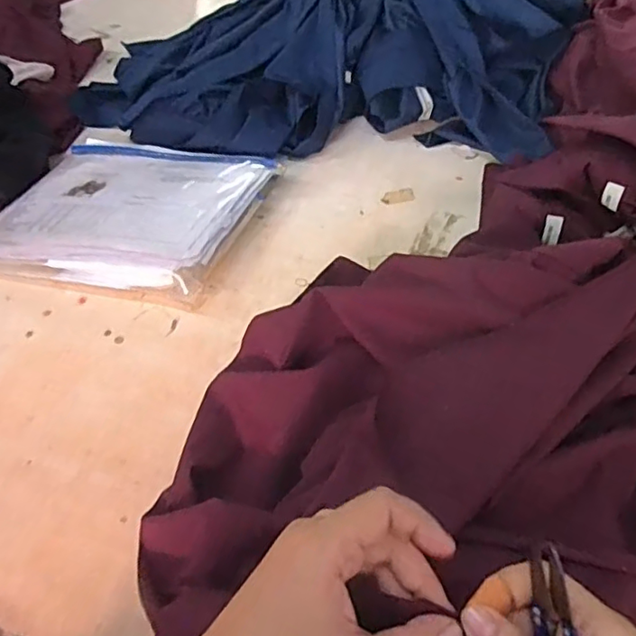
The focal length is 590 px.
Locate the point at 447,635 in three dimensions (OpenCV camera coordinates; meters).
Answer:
(0.057, 0.138, 0.266)

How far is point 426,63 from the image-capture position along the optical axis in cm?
76.6

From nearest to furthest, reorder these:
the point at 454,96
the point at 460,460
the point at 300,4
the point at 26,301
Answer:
1. the point at 460,460
2. the point at 26,301
3. the point at 454,96
4. the point at 300,4

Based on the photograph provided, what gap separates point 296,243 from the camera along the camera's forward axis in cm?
65.8

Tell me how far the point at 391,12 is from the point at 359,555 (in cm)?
73.4

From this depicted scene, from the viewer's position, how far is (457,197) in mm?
697

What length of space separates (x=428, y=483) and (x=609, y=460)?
0.426ft

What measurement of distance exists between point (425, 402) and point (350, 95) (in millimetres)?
565

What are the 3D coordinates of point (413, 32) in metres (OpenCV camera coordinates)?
(0.131, -0.388, 0.769)

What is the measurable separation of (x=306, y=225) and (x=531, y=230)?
254 mm

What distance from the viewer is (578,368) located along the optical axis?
0.391m

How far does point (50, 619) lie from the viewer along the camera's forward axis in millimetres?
420

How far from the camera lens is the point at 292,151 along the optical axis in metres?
0.762

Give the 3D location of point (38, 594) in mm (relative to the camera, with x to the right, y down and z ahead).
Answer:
(-193, 190, 431)

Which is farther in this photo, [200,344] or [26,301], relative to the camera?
[26,301]

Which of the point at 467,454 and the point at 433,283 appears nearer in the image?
the point at 467,454

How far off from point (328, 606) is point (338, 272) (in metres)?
0.357

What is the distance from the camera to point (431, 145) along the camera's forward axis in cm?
78.0

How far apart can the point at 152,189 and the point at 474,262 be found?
0.420 metres

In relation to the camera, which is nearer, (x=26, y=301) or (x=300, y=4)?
(x=26, y=301)

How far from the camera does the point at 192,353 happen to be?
562mm

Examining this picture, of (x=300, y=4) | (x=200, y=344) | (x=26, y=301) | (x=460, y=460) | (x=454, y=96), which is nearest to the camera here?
(x=460, y=460)

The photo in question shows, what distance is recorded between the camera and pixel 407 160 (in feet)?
2.511
